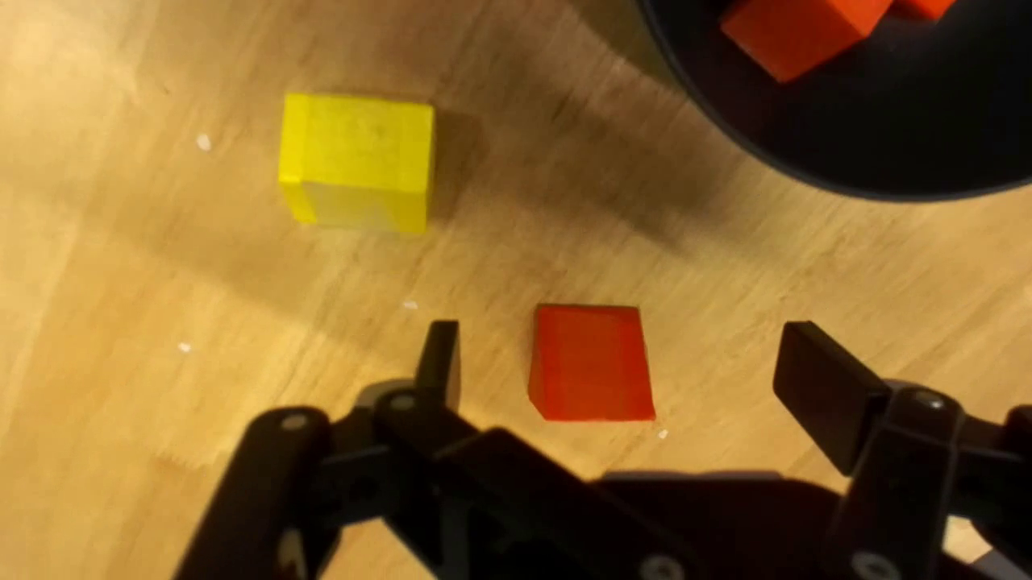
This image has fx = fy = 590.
Question: Sweeping across the image from its right edge, which of the red triangular block at (x=592, y=370) or the yellow block at (x=359, y=154) would the gripper draw level with first?
Answer: the red triangular block

Question: In this photo, which edge of the red triangular block at (x=592, y=370) faces toward the yellow block at (x=359, y=154): right or left?
Answer: left

